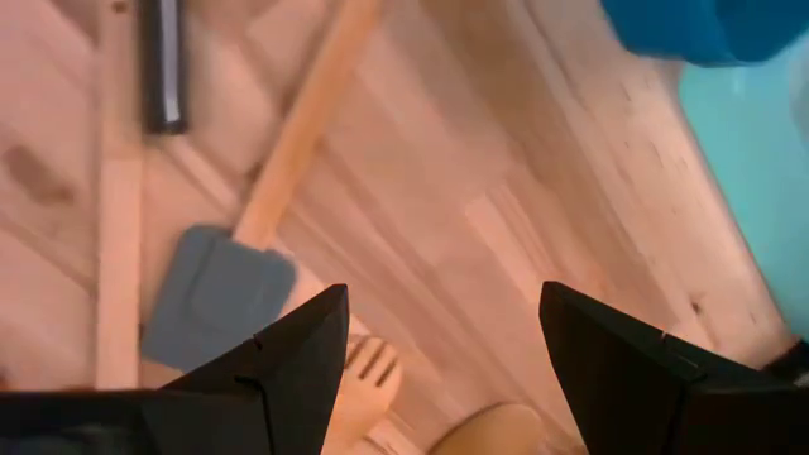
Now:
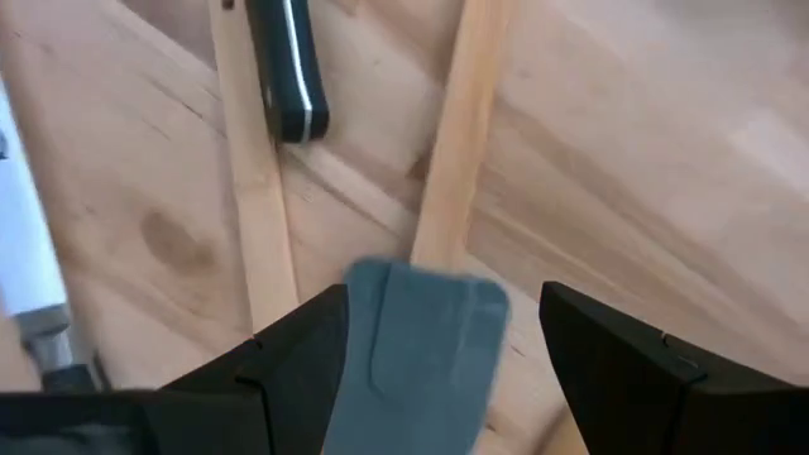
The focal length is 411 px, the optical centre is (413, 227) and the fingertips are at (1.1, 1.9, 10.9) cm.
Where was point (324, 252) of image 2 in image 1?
[168, 214]
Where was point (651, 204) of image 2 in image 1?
[405, 235]
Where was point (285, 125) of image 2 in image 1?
[152, 123]
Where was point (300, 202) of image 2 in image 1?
[156, 174]
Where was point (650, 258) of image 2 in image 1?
[396, 268]
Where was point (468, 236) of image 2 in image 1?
[278, 227]
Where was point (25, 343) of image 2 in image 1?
out of view
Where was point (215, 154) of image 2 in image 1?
[88, 118]
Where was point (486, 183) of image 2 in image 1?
[298, 195]
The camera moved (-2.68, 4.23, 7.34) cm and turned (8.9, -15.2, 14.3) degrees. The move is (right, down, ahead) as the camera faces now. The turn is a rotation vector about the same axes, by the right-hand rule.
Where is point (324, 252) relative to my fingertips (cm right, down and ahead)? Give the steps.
Same point in image 1: (168, 214)
Lens distortion: small
Without the rotation = (168, 214) rotated by (-8.9, 15.2, -14.3) degrees = (306, 319)
Disparity in y = 319 − 252 = 67 px
Pixels from centre = 319 − 227 = 92 px
Depth = (focal length × move down − pixels from centre × move ahead) ÷ disparity = (411 × 4.23 − 92 × 7.34) ÷ 67 = (1738.53 − 675.28) ÷ 67 = 1063.25 ÷ 67 = 15.9 cm
Right of the camera = (x − centre x) × depth ÷ focal length = (324 − 413) × 15.9 ÷ 411 = -3.4 cm
Down from the camera = (y − centre y) × depth ÷ focal length = (252 − 227) × 15.9 ÷ 411 = 1.0 cm
From the fingertips = (right, down, depth) − fingertips = (-3.4, 1.0, 15.9) − (1.1, 1.9, 10.9) = (-4.5, -0.9, 5.0) cm
Would closing now pinch that exact spot? no
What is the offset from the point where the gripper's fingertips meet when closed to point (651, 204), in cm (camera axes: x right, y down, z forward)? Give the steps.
Same point in image 1: (405, 235)
Lens distortion: small
Without the rotation = (405, 235) rotated by (-8.9, 15.2, -14.3) degrees = (527, 288)
Disparity in x = 527 − 651 = -124 px
Pixels from centre = 527 − 413 = 114 px
Depth = (focal length × move right − pixels from centre × move ahead) ÷ disparity = (411 × (-2.68) − 114 × 7.34) ÷ (-124) = (-1101.48 − 836.76) ÷ (-124) = -1938.24 ÷ (-124) = 15.6 cm
Right of the camera = (x − centre x) × depth ÷ focal length = (651 − 413) × 15.6 ÷ 411 = 9.0 cm
Down from the camera = (y − centre y) × depth ÷ focal length = (204 − 227) × 15.6 ÷ 411 = -0.9 cm
From the fingertips = (right, down, depth) − fingertips = (9.0, -0.9, 15.6) − (1.1, 1.9, 10.9) = (7.9, -2.8, 4.7) cm
Would closing now pinch that exact spot? no
